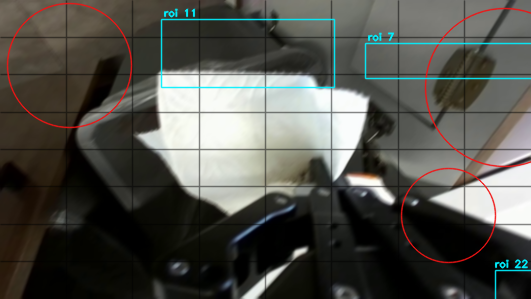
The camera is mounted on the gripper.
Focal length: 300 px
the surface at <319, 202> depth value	12 cm
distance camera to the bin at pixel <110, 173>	50 cm
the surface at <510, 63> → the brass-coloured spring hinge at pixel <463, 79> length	4 cm
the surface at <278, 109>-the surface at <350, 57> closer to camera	the surface at <278, 109>
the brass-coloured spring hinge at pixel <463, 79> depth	28 cm
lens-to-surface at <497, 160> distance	29 cm
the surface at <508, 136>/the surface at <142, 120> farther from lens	the surface at <142, 120>
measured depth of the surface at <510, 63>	25 cm
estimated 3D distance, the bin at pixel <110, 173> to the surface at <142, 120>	13 cm
